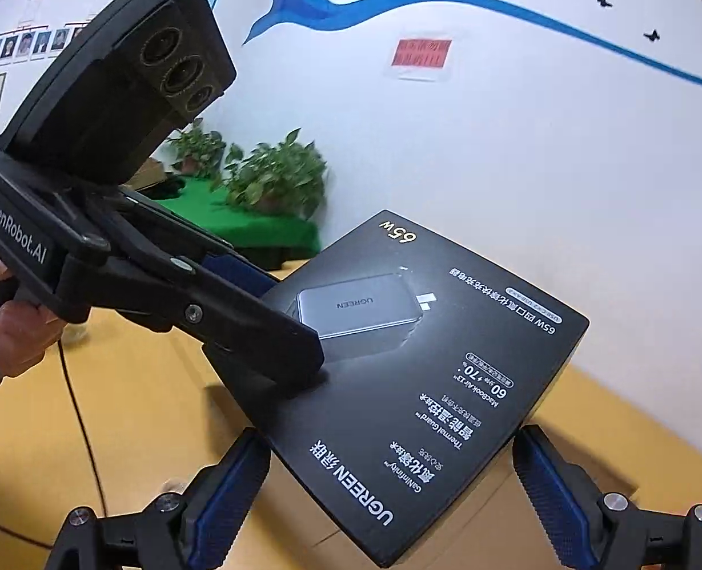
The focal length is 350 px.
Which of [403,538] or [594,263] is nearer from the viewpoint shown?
[403,538]

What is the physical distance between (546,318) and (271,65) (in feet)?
6.420

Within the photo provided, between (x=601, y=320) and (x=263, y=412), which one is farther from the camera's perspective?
(x=601, y=320)

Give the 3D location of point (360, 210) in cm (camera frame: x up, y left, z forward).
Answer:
(26.0, -3.1, 122.3)

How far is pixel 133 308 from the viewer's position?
0.062 meters

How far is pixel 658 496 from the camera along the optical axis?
1.138 feet

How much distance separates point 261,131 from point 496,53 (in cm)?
123.0

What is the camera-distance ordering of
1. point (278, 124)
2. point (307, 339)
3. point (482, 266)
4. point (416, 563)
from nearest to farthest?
point (307, 339), point (482, 266), point (416, 563), point (278, 124)

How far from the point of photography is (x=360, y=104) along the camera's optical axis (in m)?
1.170

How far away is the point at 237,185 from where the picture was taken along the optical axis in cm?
131.1

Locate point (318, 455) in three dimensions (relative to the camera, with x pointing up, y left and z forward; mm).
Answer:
(-40, 9, 77)

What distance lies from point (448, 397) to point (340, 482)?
0.108 feet

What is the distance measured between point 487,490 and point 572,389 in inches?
16.86

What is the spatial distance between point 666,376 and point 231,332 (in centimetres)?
90.8

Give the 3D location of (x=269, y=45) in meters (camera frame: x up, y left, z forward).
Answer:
(1.317, 0.477, 1.574)

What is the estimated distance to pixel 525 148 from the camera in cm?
77.8

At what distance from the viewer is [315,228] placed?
4.617 feet

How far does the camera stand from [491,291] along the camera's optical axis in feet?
0.323

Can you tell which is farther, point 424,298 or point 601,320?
point 601,320

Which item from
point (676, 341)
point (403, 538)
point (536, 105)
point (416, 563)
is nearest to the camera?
point (403, 538)

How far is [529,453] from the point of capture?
81 millimetres

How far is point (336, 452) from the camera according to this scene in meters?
0.077

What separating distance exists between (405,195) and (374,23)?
28.88 inches
